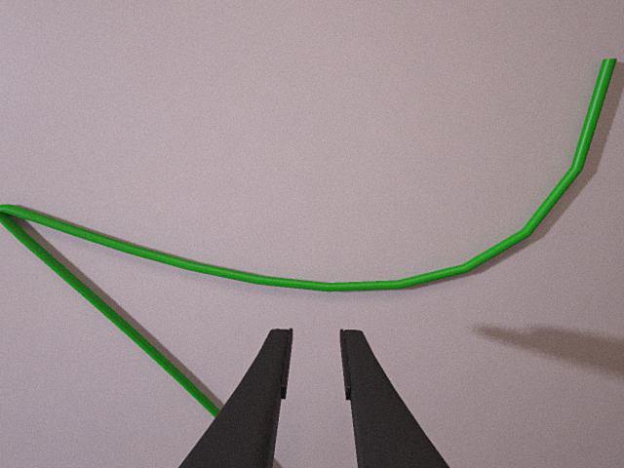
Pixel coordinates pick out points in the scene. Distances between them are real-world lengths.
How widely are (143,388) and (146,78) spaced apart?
0.459 ft

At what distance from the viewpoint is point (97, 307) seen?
15.2cm

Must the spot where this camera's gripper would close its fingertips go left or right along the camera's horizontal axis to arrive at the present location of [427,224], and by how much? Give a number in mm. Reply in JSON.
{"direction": "right", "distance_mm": 45}

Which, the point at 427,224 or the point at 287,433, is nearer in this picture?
the point at 427,224

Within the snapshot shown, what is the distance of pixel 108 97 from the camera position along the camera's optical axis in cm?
12.8

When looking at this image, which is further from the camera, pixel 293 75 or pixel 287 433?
pixel 287 433

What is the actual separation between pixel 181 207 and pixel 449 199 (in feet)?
0.350

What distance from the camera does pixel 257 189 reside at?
138mm

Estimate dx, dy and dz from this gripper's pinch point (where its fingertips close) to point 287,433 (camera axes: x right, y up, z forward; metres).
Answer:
(-0.014, -0.069, 0.065)

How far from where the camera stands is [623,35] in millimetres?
119

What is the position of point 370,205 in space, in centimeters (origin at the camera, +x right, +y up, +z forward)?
(2.3, 1.1, 14.0)

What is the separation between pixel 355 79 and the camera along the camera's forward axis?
12.5 cm

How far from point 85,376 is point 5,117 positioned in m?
0.118

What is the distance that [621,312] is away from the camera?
154 millimetres

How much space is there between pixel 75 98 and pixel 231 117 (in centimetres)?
5.7

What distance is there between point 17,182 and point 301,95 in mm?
117

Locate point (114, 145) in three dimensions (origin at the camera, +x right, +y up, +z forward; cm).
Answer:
(-7.5, 3.4, 13.4)

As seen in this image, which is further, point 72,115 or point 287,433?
point 287,433

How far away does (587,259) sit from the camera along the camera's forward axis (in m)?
0.146

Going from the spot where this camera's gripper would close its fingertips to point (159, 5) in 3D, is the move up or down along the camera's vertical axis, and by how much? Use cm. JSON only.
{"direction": "up", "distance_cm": 10.9}

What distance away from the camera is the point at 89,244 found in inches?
5.78

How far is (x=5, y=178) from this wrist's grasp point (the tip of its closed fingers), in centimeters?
13.6

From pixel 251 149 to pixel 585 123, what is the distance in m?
0.122

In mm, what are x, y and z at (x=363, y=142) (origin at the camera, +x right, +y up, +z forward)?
(19, 34, 132)

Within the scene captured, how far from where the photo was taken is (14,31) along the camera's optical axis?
4.78 inches
